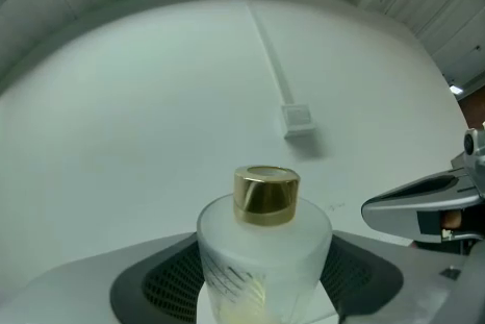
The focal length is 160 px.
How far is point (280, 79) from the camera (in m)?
0.503
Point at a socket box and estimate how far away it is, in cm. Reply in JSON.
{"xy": [299, 119], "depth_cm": 41.6}
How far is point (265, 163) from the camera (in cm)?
41.5
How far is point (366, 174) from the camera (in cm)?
46.0
